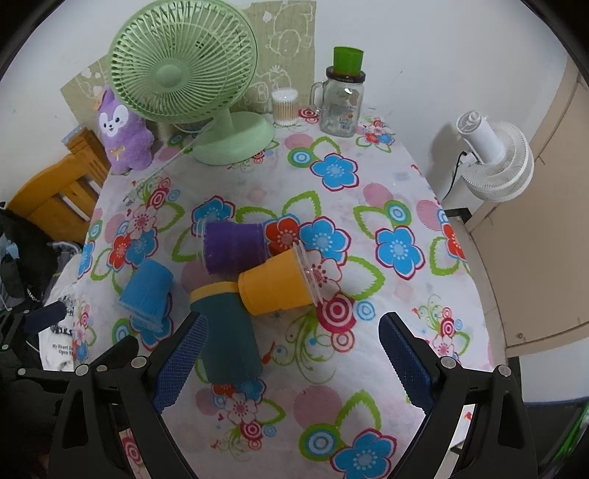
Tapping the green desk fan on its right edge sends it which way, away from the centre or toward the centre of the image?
away from the centre
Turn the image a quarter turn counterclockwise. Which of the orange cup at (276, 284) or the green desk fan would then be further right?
the orange cup
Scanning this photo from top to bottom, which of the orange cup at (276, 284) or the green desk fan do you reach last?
the orange cup
